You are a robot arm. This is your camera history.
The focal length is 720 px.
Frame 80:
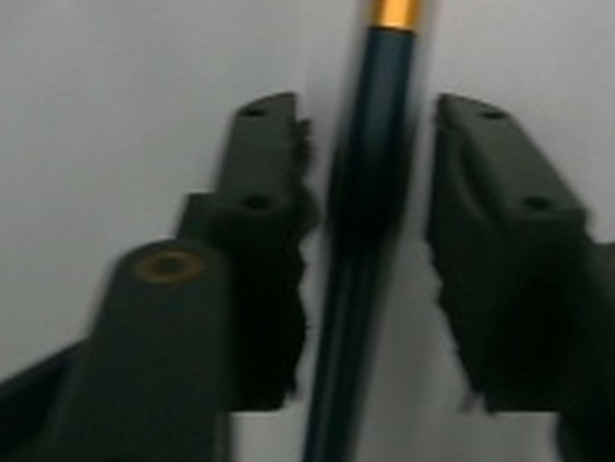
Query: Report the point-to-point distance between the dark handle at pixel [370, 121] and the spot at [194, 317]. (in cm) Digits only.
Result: 5.3
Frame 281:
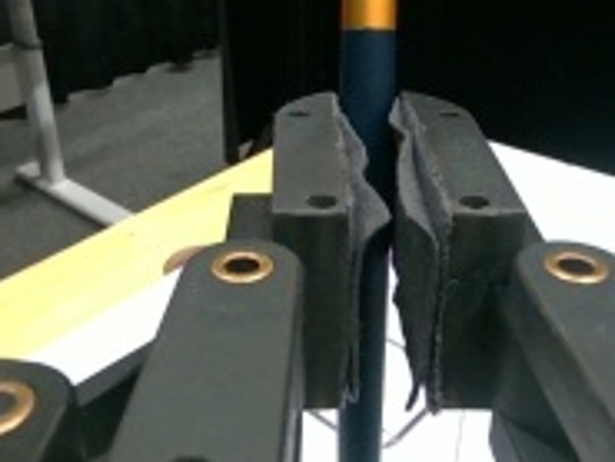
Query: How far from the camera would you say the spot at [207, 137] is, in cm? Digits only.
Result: 214.4
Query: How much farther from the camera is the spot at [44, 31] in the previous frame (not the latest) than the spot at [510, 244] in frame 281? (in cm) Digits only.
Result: 3.2
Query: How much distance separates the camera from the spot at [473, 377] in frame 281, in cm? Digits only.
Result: 8.9
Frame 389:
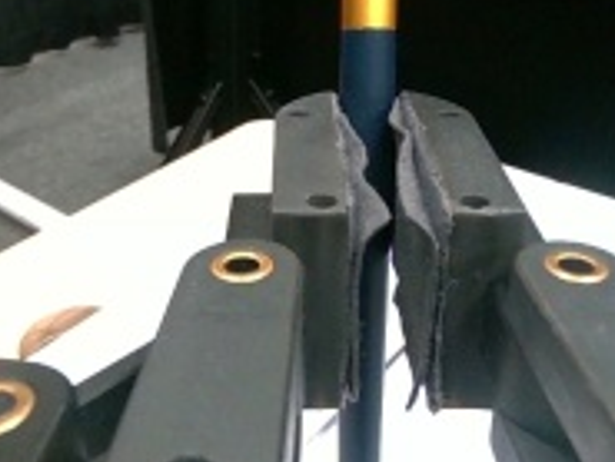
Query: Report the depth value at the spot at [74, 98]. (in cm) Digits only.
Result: 209.7
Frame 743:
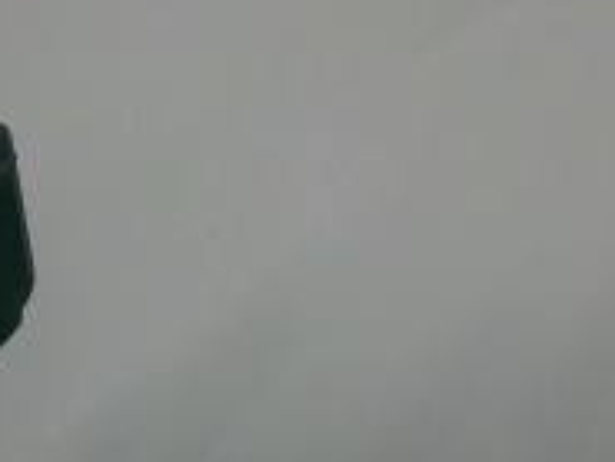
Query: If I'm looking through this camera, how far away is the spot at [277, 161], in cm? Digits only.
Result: 23.2
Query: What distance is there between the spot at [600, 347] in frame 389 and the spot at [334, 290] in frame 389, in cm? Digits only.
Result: 3.0
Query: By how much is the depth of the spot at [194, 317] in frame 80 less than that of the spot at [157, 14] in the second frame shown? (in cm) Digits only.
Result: 240.1
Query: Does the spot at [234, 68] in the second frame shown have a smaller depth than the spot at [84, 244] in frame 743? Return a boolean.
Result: false
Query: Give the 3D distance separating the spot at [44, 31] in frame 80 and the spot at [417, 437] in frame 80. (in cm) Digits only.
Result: 8.8
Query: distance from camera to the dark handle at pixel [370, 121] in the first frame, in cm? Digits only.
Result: 10.9
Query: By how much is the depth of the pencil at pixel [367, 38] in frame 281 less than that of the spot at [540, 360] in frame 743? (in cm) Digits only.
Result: 6.0
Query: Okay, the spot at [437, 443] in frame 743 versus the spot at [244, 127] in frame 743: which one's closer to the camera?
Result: spot at [437, 443] in frame 743
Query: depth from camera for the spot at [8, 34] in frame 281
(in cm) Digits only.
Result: 199.1
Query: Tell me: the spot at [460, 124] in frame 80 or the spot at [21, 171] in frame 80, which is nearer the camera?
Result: spot at [460, 124] in frame 80
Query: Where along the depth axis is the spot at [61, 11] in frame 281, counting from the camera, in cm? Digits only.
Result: 219.2
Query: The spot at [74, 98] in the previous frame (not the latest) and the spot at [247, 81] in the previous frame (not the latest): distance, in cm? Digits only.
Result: 100.4
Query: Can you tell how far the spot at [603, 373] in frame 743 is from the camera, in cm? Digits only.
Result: 16.2
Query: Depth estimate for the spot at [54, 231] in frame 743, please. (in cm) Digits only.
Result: 22.5
